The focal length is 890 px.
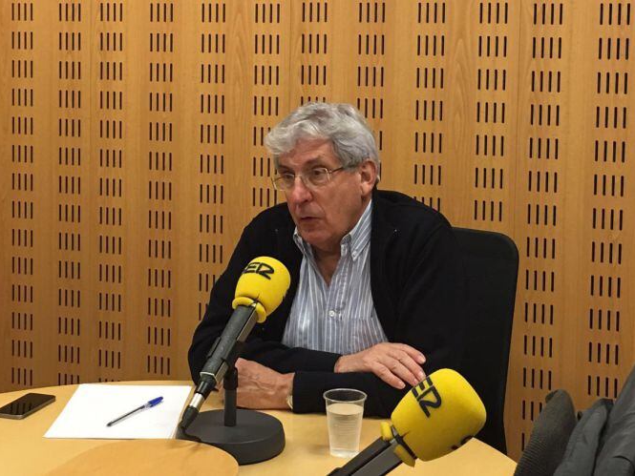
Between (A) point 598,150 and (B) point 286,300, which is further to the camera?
(A) point 598,150

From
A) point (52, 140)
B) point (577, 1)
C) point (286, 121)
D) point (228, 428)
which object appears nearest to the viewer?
point (228, 428)

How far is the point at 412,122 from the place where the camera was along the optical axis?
3453 millimetres

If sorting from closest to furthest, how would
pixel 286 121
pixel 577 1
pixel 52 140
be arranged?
1. pixel 286 121
2. pixel 577 1
3. pixel 52 140

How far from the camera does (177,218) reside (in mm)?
3747

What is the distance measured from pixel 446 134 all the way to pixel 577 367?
1014 millimetres

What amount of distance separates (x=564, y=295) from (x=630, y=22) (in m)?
1.03

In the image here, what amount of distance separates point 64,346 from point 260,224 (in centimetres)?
165

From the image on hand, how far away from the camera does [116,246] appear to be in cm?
385

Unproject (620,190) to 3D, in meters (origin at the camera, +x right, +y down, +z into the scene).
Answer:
(1.12, -0.18, 3.28)

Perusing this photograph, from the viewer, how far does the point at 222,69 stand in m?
3.65

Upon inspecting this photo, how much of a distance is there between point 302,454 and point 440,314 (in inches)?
27.0

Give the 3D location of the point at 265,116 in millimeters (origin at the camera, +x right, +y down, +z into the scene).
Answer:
(-208, -489, 3610)

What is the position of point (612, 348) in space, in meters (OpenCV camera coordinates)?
(1.10, 0.41, 3.33)

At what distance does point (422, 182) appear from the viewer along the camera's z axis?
11.4ft

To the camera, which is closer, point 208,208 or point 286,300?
point 286,300

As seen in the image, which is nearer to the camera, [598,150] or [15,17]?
[598,150]

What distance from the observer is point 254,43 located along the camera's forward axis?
3.60 metres

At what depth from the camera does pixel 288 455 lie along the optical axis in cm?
187

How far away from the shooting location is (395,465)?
1.33 metres

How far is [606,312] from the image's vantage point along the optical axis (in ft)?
10.9

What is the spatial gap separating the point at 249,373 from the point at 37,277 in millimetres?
2050

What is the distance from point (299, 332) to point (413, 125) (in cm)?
121
